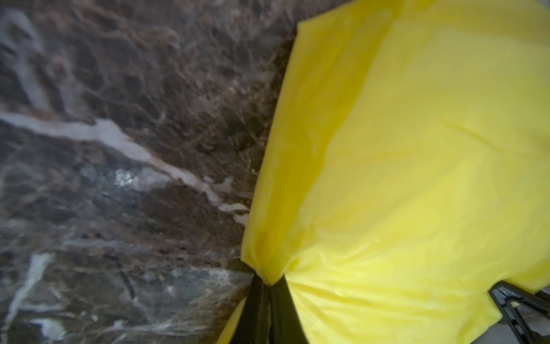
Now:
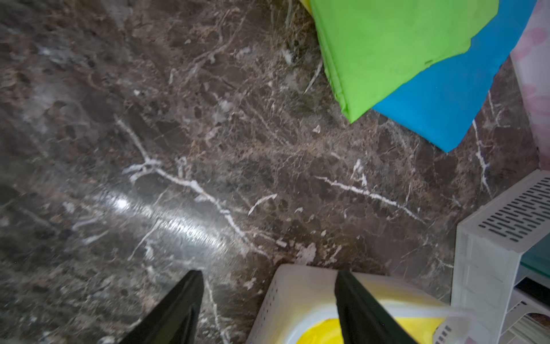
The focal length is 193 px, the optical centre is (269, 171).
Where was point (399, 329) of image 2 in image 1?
on the gripper
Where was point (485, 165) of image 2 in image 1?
out of view
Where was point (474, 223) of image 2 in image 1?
out of view
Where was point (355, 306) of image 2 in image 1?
on the gripper
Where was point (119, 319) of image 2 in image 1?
out of view
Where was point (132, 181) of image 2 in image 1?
out of view
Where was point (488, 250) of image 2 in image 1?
out of view
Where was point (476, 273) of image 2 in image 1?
out of view
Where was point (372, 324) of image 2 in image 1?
on the gripper
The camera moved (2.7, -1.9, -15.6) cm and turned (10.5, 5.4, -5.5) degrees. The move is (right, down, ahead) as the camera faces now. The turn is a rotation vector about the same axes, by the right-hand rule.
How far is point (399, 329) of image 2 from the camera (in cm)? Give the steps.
Match in image 1: it moves with the camera, so can't triangulate
Estimated depth ≈ 6.2 cm
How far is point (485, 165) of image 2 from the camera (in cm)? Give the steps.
Match in image 1: out of view, so can't triangulate
Estimated depth ≈ 37.9 cm
